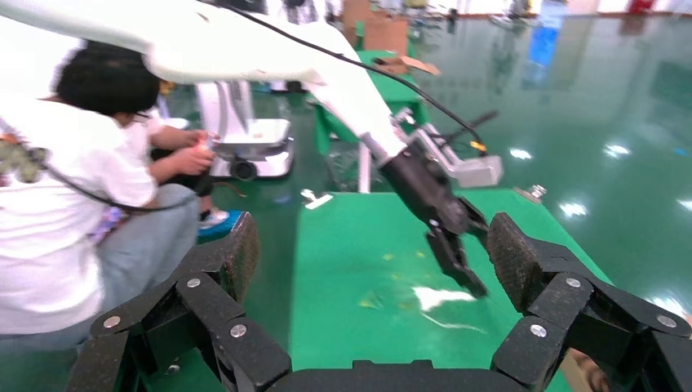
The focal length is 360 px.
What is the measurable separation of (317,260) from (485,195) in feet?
1.560

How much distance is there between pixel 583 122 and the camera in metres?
2.486

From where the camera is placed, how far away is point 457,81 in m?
3.190

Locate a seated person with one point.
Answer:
(73, 187)

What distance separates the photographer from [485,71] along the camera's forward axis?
3.387 m

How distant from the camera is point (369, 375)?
6.8 centimetres

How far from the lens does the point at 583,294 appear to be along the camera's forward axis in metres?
0.092

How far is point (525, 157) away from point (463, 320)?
1805mm

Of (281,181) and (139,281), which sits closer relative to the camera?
(139,281)

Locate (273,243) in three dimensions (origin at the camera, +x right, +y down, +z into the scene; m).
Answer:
(-0.400, 0.235, 1.912)

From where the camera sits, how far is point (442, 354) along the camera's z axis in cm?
55.0

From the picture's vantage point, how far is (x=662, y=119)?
2.501m

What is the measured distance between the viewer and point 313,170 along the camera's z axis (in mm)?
2510

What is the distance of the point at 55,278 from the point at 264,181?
1.617 meters

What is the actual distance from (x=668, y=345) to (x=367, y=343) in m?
0.531

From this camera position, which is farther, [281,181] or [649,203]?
[281,181]

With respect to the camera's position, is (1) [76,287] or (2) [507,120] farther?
(2) [507,120]

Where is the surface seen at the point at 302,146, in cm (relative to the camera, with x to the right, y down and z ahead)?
(-36.3, -42.1, 281.2)
